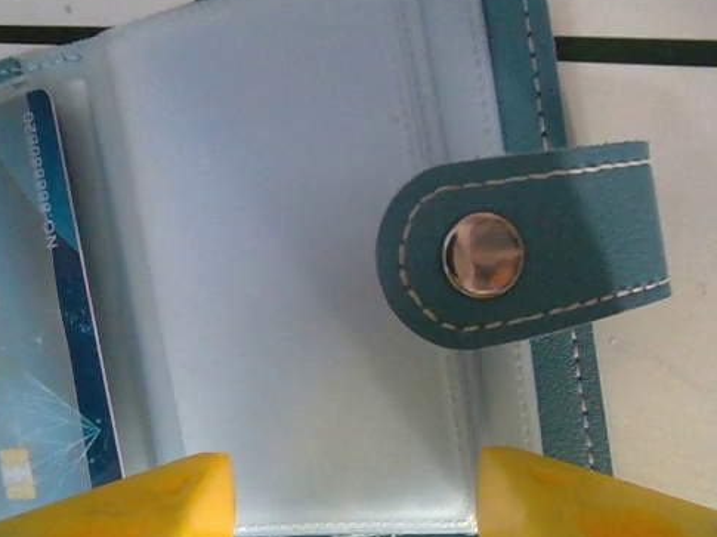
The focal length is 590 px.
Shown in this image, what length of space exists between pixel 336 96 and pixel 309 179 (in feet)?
0.046

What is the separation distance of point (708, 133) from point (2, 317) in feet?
0.434

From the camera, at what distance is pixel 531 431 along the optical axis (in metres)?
0.094

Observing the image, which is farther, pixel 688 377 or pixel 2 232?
pixel 2 232

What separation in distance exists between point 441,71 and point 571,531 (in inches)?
2.61

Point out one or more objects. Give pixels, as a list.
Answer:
- metal snap (481, 256)

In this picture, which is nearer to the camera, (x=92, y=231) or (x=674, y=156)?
(x=674, y=156)

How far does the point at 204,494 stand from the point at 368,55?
0.070 metres

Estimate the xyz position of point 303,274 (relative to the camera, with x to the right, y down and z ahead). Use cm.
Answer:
(-0.9, 0.1, 9.9)

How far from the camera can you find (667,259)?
9.1cm

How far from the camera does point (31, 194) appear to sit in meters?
0.112

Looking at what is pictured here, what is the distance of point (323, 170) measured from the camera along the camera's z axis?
0.097 m

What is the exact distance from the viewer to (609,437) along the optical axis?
9.5cm

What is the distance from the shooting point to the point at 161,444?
10.9 cm

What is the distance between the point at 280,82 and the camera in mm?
97

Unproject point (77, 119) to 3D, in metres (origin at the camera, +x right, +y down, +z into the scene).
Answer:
(-0.053, -0.028, 0.109)

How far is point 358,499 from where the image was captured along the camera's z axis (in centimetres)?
10.1
